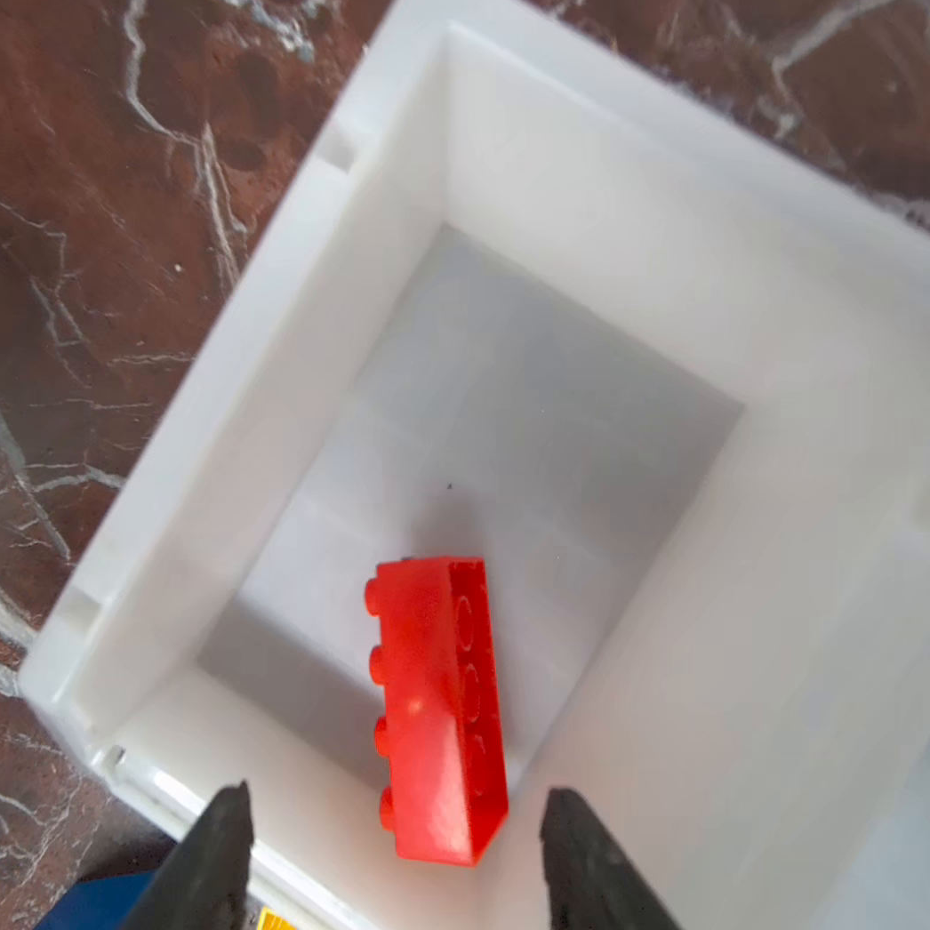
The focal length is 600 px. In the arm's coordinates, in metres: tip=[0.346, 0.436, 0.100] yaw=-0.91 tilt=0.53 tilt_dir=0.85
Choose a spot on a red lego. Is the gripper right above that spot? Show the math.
Red lego: at (439, 709)
Where the gripper would land: (406, 708)
Gap right in the picture ≈ 0.008 m
Gap up in the picture ≈ 0.000 m
Picture right, in the arm's axes = (cos(yaw), sin(yaw)) = (cos(-0.91), sin(-0.91)) = (0.614, -0.790)
Picture up, in the arm's axes = (-sin(yaw), cos(yaw)) = (0.790, 0.614)
Move = gap right × picture right + gap up × picture up = 0.008 × (0.614, -0.790) + 0.000 × (0.790, 0.614) = (0.005, -0.006) m
Target = tip + move = (0.346, 0.436) + (0.005, -0.006) = (0.351, 0.430) m
Distance to move = √(0.005² + (-0.006)²) = 0.008 m
Lined up (within 0.02 m)? 0.008 < 0.02, so yes
